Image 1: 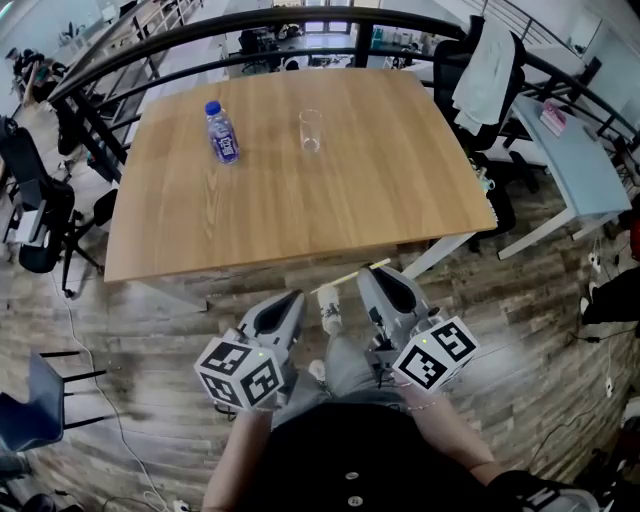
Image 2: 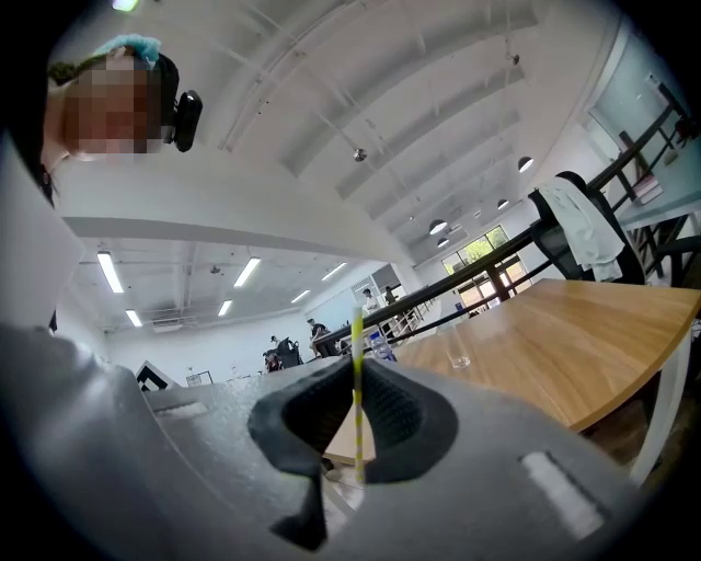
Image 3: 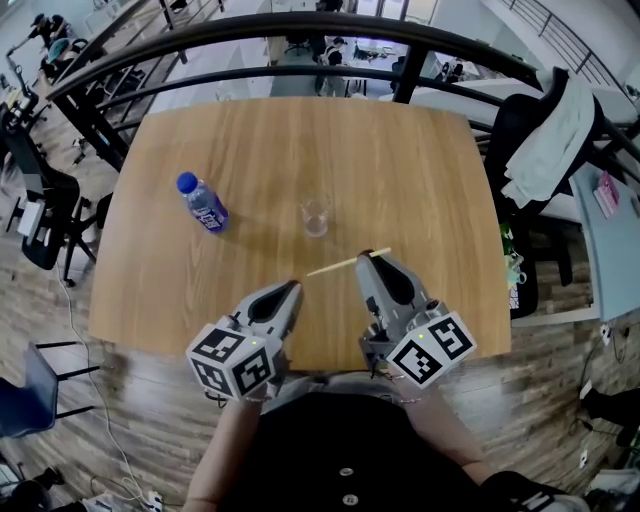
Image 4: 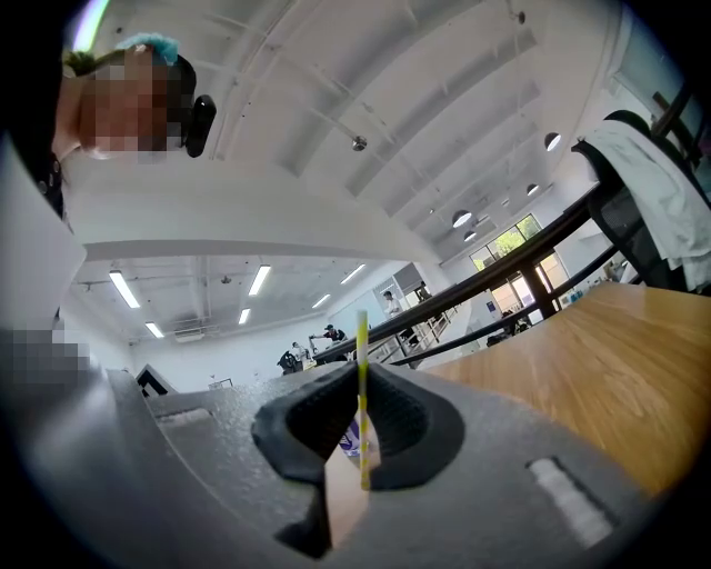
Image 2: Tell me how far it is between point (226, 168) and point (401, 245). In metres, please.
6.24
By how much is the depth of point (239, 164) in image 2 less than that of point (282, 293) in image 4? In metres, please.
3.89
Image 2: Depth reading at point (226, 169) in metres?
1.46
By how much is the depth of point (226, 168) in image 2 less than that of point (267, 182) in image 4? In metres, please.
0.49
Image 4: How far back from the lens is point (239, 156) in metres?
1.75
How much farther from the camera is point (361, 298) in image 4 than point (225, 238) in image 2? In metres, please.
4.45
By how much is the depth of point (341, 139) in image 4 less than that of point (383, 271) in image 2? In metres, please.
3.58
